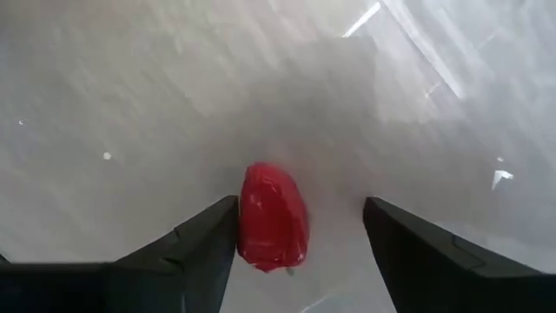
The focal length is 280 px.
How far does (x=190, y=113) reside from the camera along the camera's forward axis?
0.351ft

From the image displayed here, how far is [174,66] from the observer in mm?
103

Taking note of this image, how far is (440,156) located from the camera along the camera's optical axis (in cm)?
9.6

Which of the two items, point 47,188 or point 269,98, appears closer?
point 269,98

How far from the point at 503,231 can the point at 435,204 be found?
26 millimetres

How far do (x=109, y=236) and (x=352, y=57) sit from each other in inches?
5.12

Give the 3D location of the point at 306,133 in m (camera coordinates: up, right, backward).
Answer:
(0.009, 0.010, -0.102)

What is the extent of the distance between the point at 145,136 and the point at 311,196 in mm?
71

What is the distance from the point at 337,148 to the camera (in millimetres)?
101

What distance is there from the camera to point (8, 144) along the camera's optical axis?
125mm

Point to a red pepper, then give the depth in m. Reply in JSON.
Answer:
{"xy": [272, 217], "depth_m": 0.092}

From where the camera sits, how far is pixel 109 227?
129mm

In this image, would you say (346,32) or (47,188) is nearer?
(346,32)

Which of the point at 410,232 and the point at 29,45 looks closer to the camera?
the point at 410,232

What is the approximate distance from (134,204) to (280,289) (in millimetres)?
74

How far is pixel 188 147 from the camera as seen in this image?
11.1cm

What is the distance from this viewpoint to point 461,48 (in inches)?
3.40

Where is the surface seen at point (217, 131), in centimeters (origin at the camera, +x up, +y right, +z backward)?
(1.0, -2.3, -10.7)
